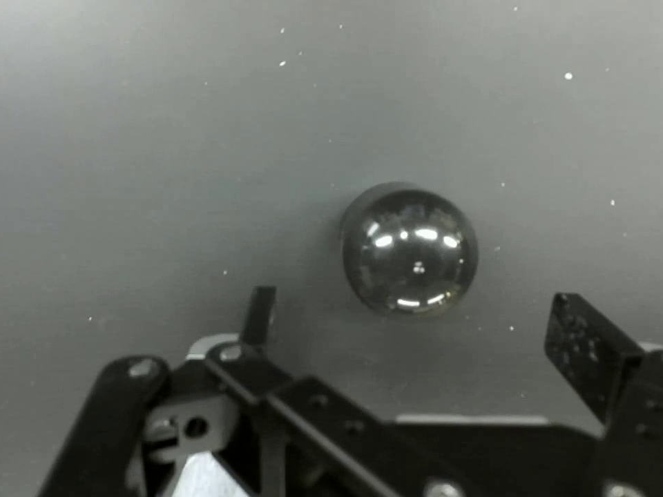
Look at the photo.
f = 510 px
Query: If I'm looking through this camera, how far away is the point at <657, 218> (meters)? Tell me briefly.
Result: Along the camera's viewing axis, the point at <657, 218> is 0.233 m out.
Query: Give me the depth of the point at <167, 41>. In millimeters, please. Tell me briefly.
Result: The point at <167, 41> has a depth from the camera of 212 mm.
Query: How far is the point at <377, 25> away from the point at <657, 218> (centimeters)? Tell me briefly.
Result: Going straight from the point at <377, 25> to the point at <657, 218> covers 15.3 cm.
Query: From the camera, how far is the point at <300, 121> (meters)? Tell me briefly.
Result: The point at <300, 121> has a depth from the camera of 0.220 m.
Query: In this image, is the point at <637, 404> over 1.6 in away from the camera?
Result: yes
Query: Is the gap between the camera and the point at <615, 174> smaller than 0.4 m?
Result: yes
